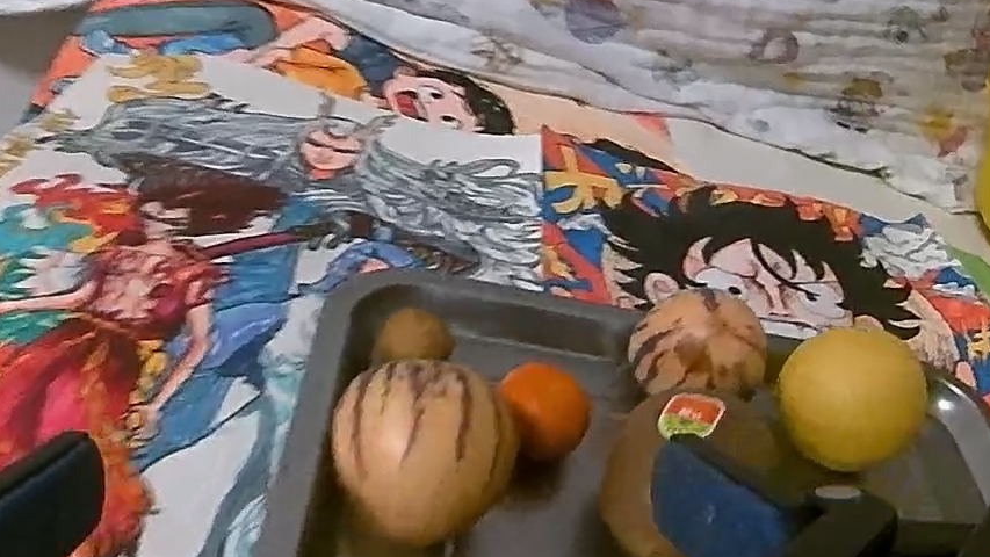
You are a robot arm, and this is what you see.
> Let's figure out how wide the brown fruit at (425, 445) is. [centimetres] No need to be exact.
roughly 5 cm
> When you look at this picture and think about how far things are from the camera, which would you say is nearer, the brown fruit at (425, 445) or the small orange fruit at (547, 403)?
the brown fruit
